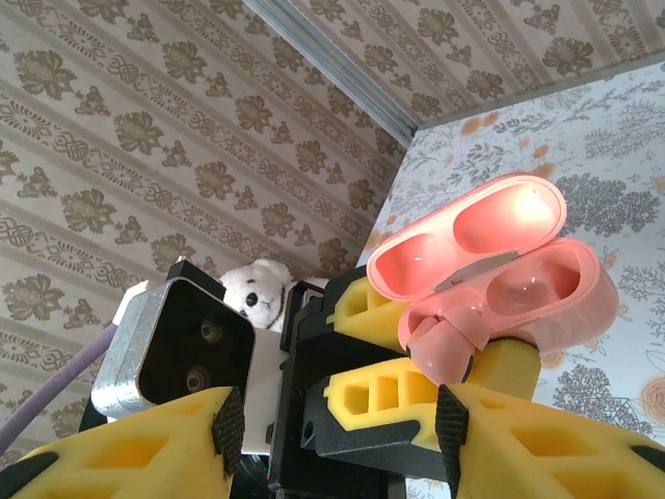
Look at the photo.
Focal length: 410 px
Suppose the glossy pink case at column 499, row 276 and a cup placed at the exact middle of the image trade positions. Which way does the cup travel, right or left?
(A) left
(B) right
=> B
Should someone behind the camera, looking the same way, grab the glossy pink case at column 499, row 276 with their right or left hand to avoid reaching across their body?
(A) left
(B) right
=> B
